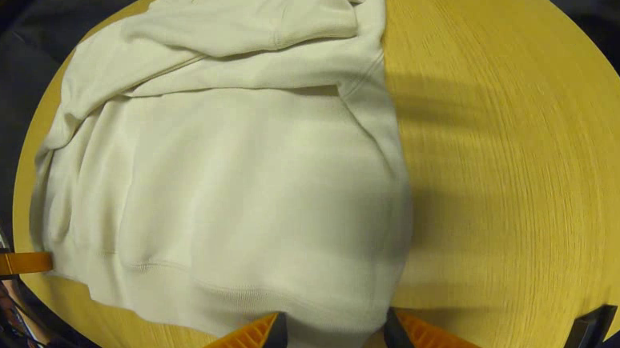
> What's the camera depth reading for the point at (x=465, y=122)? Roughly is fine. Answer in a sentence.
In camera coordinates, the point at (x=465, y=122) has a depth of 14 cm.
> Looking at this photo, what's the depth of the point at (x=312, y=266)? Roughly is fine. Answer in a sentence.
The estimated depth of the point at (x=312, y=266) from the camera is 12 cm.
> depth from camera for the point at (x=304, y=185)
Roughly is fine. Answer in a sentence.
The depth of the point at (x=304, y=185) is 14 cm.
> How far is it from the point at (x=312, y=266) over to the point at (x=239, y=289)? Roughly is fine. Answer in a sentence.
Measured in 3D, the distance from the point at (x=312, y=266) to the point at (x=239, y=289) is 4 cm.
> Report the depth value at the point at (x=541, y=271). Roughly is fine. Answer in a sentence.
The estimated depth of the point at (x=541, y=271) from the camera is 10 cm.
